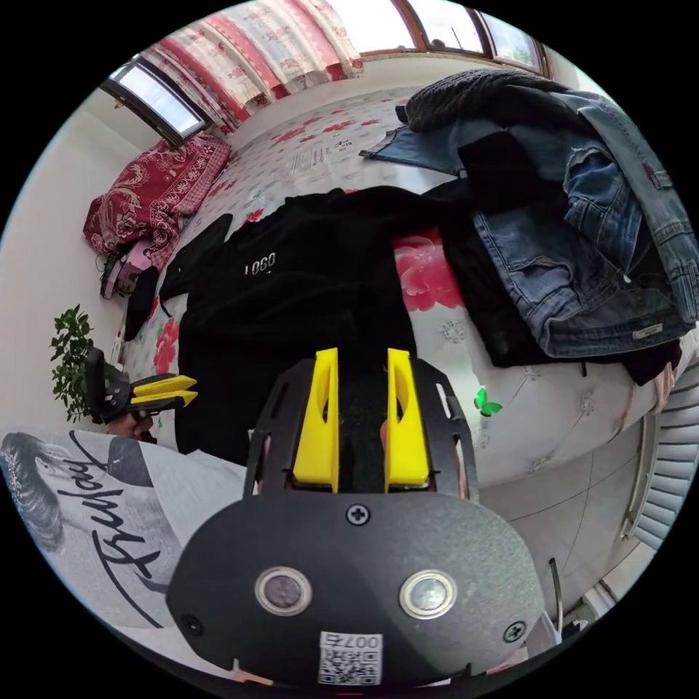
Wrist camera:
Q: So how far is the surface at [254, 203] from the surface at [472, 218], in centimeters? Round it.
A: Somewhere around 68cm.
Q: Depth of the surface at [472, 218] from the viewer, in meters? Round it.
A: It's 0.25m away.
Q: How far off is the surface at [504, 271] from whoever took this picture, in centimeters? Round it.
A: I'd say 22cm.
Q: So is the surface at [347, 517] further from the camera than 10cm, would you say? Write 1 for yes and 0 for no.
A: 0
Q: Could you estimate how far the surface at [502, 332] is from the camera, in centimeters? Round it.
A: 21cm or so.
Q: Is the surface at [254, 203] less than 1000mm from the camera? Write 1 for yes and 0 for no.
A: 1
